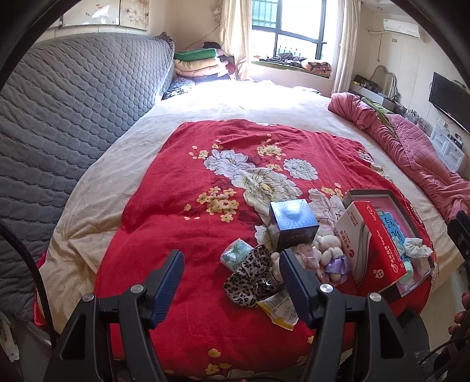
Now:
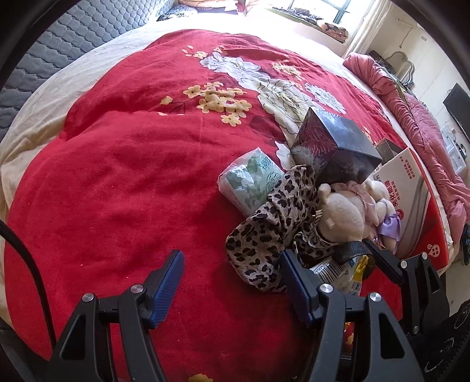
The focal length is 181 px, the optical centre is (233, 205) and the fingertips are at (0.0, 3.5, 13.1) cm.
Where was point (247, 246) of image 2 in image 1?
[233, 286]
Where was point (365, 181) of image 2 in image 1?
[315, 239]
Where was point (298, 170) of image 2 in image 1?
[256, 249]
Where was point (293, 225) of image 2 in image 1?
[255, 275]
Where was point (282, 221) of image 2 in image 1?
[247, 274]
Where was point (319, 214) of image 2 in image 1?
[271, 269]
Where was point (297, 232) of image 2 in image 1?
[259, 278]
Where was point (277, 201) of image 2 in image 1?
[244, 266]
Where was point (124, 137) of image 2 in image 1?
[169, 237]
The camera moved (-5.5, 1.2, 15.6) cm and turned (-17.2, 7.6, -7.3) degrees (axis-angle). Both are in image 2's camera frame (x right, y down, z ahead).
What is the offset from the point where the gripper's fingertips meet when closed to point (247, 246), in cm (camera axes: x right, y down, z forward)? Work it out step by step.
Match in image 1: (233, 286)
Lens distortion: small
Without the rotation = (233, 286) rotated by (17.2, -7.6, 7.3) degrees = (203, 225)
Disparity in x = 203 − 247 = -44 px
Pixels from centre = 203 − 233 = -30 px
Depth = (focal length × move right − pixels from centre × move ahead) / disparity = (181 × (-5.5) − (-30) × 15.6) / (-44) = (-995.5 − (-468)) / (-44) = -527.5 / (-44) = 12.0 cm
Right of the camera = (x − centre x) × depth / focal length = (247 − 233) × 12.0 / 181 = 0.9 cm
Down from the camera = (y − centre y) × depth / focal length = (246 − 205) × 12.0 / 181 = 2.7 cm
Offset = (right, down, depth) − fingertips = (0.9, 2.7, 12.0) − (0.0, 3.5, 13.1) = (0.9, -0.8, -1.1) cm
Between the fingers? yes
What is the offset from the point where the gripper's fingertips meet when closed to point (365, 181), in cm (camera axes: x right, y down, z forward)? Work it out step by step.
Match in image 1: (315, 239)
Lens distortion: too large to triangulate
Depth by eye ≈ 18.0 cm
Right of the camera ≈ 16.6 cm
Down from the camera ≈ -3.0 cm
Offset = (right, down, depth) − fingertips = (16.6, -3.0, 18.0) − (0.0, 3.5, 13.1) = (16.6, -6.5, 4.9) cm
Between the fingers? no
